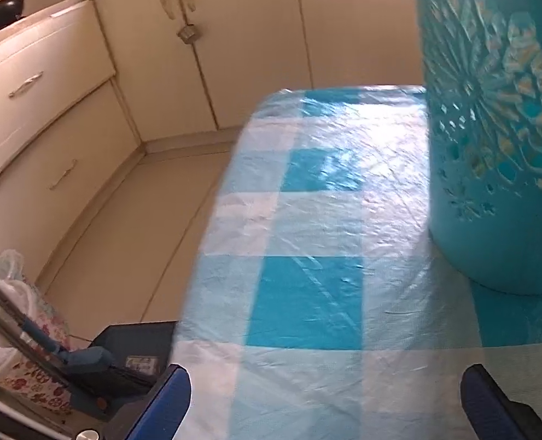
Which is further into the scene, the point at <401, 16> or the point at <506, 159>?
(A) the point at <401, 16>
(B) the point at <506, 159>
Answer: (A)
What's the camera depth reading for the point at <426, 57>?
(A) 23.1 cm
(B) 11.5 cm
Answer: (B)
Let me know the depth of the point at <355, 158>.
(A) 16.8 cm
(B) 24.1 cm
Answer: (B)
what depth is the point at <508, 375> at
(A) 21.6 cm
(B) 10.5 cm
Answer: (B)
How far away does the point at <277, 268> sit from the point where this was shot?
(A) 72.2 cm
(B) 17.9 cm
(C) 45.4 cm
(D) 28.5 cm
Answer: (B)
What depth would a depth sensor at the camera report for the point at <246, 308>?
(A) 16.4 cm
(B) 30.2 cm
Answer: (A)
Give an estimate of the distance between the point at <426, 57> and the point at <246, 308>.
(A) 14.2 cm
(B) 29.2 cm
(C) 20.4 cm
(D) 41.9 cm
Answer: (A)
